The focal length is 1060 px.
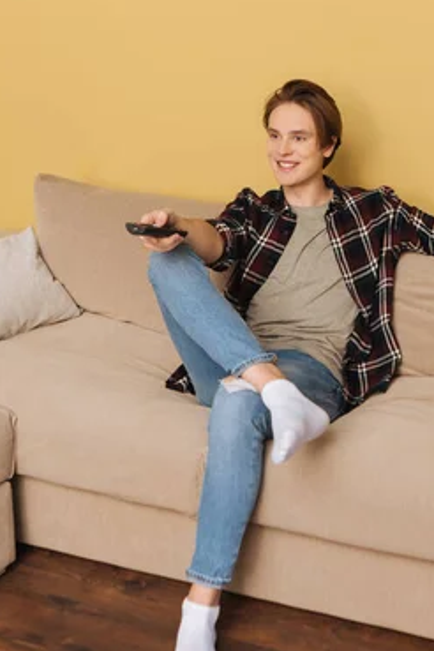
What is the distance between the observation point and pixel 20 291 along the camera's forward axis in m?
2.87

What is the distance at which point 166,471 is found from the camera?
87.4 inches

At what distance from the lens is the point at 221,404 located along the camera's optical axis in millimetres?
2124

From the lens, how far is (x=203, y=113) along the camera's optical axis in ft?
10.1

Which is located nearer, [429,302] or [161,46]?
[429,302]

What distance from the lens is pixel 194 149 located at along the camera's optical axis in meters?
3.11

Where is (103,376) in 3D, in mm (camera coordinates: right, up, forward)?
(-268, -121, 2508)

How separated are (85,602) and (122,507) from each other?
0.22 metres

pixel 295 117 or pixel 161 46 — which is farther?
pixel 161 46

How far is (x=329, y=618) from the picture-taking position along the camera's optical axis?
2.25m

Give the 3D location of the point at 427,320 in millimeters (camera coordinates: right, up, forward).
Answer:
(496, 12, 2485)

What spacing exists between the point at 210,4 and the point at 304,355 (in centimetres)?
112

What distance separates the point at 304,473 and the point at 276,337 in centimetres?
47

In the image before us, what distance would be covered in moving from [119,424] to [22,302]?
699mm

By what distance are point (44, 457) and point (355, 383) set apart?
73cm

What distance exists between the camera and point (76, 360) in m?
2.61

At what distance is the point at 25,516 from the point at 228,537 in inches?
23.5

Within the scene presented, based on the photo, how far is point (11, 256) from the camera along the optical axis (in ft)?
9.62

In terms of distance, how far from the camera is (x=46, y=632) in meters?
2.20

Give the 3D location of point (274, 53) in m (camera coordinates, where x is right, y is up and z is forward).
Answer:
(0.16, 0.74, 2.93)

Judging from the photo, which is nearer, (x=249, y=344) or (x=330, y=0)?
(x=249, y=344)
